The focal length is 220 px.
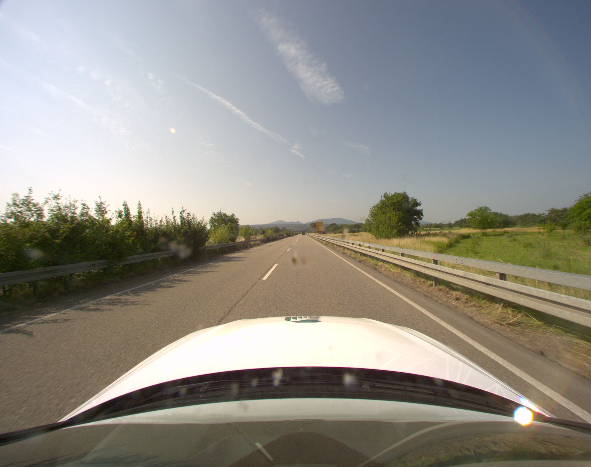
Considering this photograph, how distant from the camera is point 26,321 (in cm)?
403

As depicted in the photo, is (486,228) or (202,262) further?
(486,228)

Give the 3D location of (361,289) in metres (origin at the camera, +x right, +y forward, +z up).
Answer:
(1.63, 5.86, -1.50)

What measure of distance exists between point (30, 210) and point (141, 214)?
14.0ft

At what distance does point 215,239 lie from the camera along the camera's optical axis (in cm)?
1867

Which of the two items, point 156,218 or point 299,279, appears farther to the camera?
point 156,218

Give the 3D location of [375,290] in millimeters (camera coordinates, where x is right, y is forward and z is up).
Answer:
(1988, 5800, -1499)

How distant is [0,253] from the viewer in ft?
16.6

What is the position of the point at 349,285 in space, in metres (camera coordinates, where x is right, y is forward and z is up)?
(1.44, 6.34, -1.50)

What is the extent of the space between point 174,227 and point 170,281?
5.51m

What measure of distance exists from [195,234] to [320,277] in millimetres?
9519

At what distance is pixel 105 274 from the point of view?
7.75 metres

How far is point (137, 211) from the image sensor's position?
31.7ft

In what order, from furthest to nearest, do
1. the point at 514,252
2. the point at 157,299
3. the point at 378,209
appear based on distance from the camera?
the point at 378,209 > the point at 514,252 > the point at 157,299

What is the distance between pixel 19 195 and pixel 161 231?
16.4 ft

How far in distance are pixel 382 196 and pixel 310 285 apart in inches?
1615

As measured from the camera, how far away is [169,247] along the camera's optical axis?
11130 millimetres

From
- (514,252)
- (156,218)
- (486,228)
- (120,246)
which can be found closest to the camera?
(120,246)

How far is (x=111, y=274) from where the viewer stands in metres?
7.96

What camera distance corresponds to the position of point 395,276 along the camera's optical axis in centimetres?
769

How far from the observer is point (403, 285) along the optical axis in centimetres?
612

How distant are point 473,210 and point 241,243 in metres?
56.5

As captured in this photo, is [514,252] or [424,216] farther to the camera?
[424,216]
